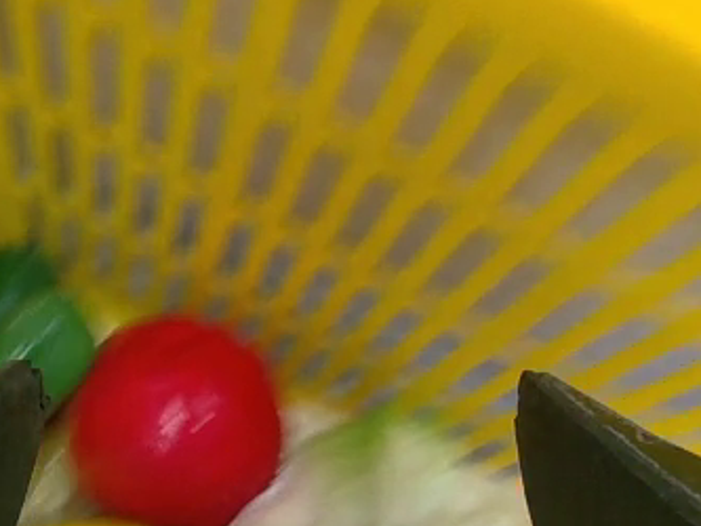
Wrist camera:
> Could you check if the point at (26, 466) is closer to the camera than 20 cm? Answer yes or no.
yes
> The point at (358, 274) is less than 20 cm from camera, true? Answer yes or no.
no
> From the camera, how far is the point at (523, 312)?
22.9 cm
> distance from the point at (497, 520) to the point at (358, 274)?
8.3 cm
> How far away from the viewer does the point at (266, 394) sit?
26.6 cm
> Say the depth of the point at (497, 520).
24.1 cm
